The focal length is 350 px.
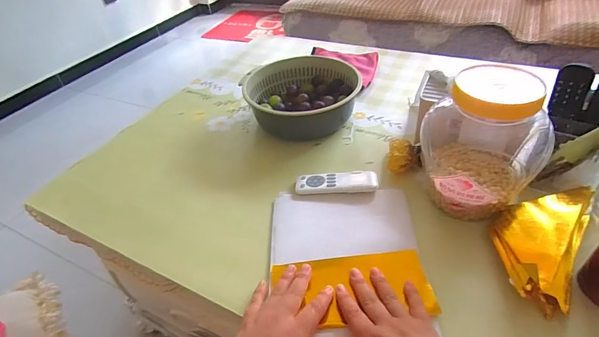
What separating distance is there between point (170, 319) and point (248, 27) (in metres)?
2.457

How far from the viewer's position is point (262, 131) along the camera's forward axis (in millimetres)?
709

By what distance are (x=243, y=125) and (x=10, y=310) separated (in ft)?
1.773

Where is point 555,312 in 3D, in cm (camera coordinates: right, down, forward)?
(27.9, 15.7, 38.5)

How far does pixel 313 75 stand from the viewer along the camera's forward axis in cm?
77.4

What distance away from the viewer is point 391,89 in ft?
2.586

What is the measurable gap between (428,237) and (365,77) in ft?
1.458

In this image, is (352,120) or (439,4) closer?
(352,120)

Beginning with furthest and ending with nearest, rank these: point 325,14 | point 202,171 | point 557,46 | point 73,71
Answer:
1. point 73,71
2. point 325,14
3. point 557,46
4. point 202,171

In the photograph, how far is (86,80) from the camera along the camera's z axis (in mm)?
2223

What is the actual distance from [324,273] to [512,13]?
121.4 cm

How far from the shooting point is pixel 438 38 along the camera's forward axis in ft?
4.054

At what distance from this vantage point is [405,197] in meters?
0.525

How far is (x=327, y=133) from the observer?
0.679 m

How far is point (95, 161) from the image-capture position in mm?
602

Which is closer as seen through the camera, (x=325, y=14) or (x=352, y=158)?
(x=352, y=158)

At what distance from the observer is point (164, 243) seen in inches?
20.06

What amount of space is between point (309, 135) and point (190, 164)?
228 mm

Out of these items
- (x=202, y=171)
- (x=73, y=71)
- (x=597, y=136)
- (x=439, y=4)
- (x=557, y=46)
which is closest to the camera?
(x=597, y=136)

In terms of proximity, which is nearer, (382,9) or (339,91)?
(339,91)

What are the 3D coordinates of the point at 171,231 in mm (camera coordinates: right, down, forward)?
(-189, 92, 521)

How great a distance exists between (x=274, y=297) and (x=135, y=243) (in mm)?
232

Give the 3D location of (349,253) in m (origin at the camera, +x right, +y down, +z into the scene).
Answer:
(0.066, 0.114, 0.473)
